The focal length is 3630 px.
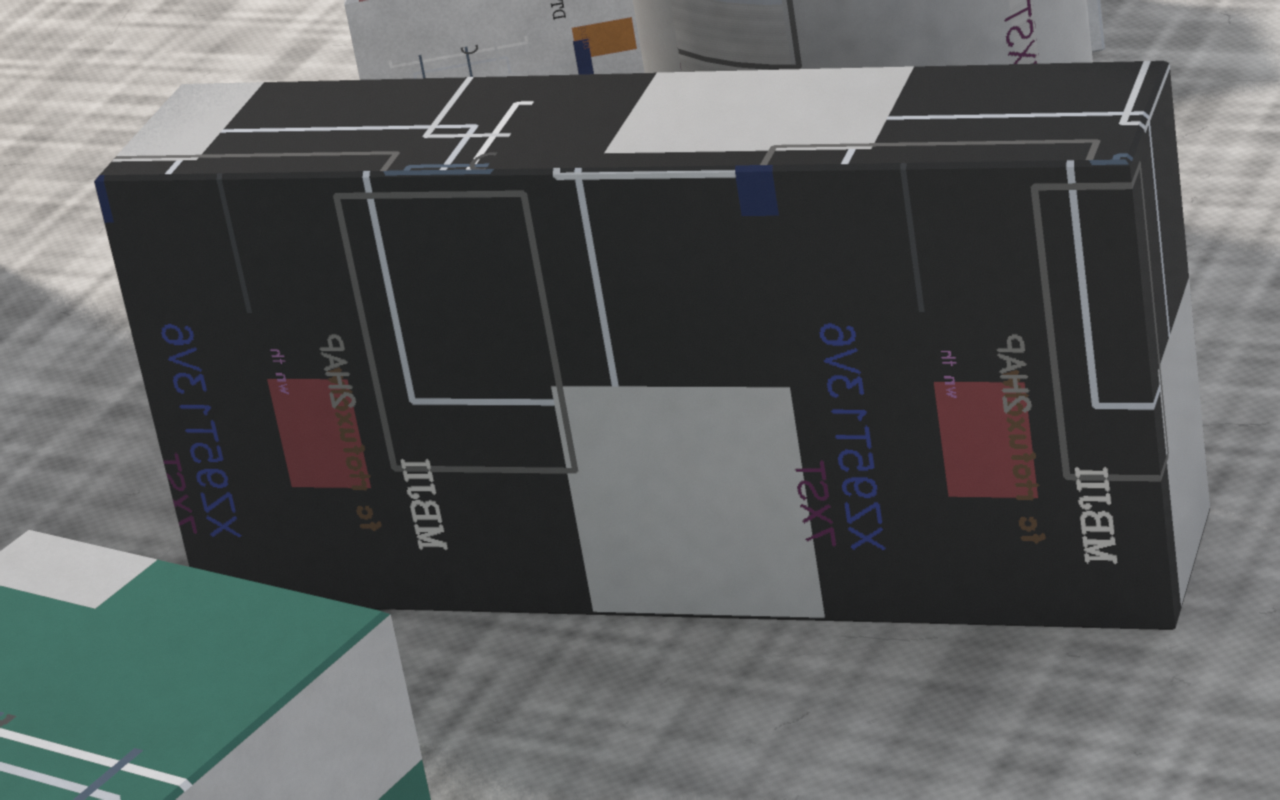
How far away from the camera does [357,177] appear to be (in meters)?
0.61

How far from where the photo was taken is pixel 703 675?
624 millimetres

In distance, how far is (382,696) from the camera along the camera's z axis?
51.7 centimetres

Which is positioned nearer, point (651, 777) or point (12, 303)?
point (651, 777)

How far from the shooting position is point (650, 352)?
0.61 metres

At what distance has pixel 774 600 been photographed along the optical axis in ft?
2.08

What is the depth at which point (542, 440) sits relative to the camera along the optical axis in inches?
24.83

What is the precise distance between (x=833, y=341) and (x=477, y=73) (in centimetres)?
23.3

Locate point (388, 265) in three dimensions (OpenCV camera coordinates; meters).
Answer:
(-0.043, -0.023, 0.622)

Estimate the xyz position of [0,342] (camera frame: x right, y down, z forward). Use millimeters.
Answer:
(-138, -12, 784)

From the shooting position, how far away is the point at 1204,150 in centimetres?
77.6

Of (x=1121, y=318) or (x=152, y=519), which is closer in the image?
(x=1121, y=318)

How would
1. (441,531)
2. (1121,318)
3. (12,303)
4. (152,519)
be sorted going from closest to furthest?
(1121,318) → (441,531) → (152,519) → (12,303)

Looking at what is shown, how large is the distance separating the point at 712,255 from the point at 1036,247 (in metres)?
0.06

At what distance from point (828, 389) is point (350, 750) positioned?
5.16 inches

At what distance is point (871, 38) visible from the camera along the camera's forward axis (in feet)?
2.20

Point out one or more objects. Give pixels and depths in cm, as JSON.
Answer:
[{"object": "box", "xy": [677, 341], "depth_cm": 61.3}]

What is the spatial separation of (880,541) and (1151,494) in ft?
0.16
